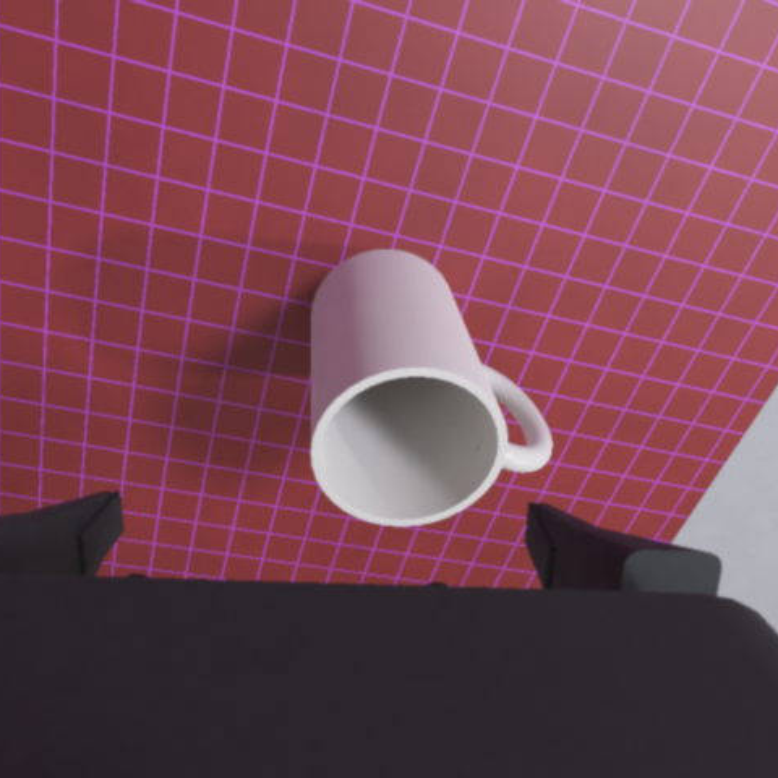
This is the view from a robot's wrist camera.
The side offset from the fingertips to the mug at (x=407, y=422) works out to 1 inch right.
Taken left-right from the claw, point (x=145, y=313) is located 4 inches left.
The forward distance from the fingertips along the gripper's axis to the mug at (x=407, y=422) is 7 inches.
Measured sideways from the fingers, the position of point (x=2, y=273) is 6 inches left.
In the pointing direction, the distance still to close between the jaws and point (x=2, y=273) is 7 inches.
